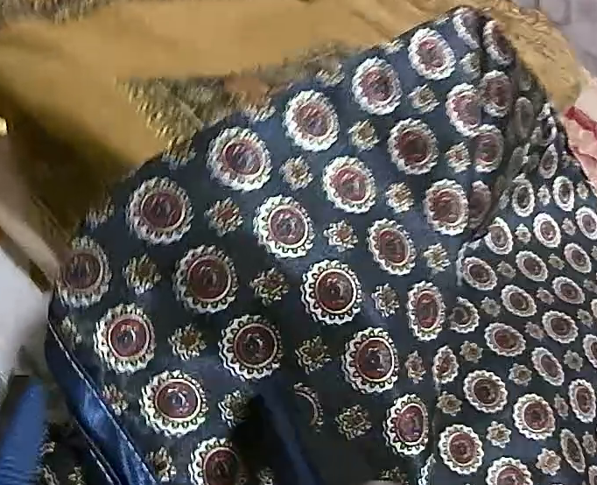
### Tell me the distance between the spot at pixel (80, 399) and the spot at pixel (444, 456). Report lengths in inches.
4.2

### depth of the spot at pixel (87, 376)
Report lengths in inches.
4.4

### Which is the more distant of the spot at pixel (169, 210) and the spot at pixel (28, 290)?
spot at pixel (28, 290)

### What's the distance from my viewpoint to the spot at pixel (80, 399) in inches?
4.3

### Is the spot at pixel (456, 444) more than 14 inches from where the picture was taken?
No.

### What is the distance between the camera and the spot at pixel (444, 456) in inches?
6.1

